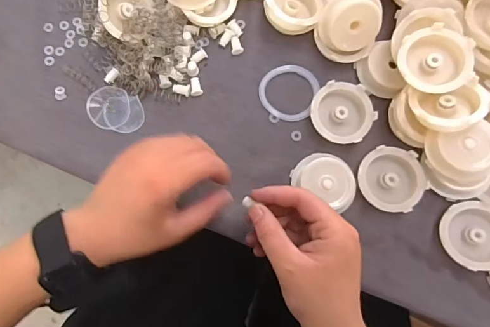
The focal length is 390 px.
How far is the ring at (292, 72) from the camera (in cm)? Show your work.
Opposite edges: (258, 88), (320, 88)
Real span ≈ 5.8 cm
Span in pixels = 320 - 258 = 62 px
Depth = focal length · real span / span in pixels = 390 · 5.8 / 62 = 36.5 cm
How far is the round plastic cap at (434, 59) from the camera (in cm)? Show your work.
Opposite edges: (395, 59), (474, 59)
Real span ≈ 6.4 cm
Span in pixels = 474 - 395 = 79 px
Depth = focal length · real span / span in pixels = 390 · 6.4 / 79 = 31.6 cm
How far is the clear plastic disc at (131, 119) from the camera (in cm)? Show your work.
Opposite edges: (137, 96), (118, 133)
Real span ≈ 3.8 cm
Span in pixels = √((137 - 118)² + (133 - 96)²) = 42 px
Depth = focal length · real span / span in pixels = 390 · 3.8 / 42 = 35.3 cm
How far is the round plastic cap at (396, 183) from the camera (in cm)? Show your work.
Opposite edges: (357, 181), (427, 181)
Real span ≈ 6.0 cm
Span in pixels = 427 - 357 = 70 px
Depth = focal length · real span / span in pixels = 390 · 6.0 / 70 = 33.4 cm
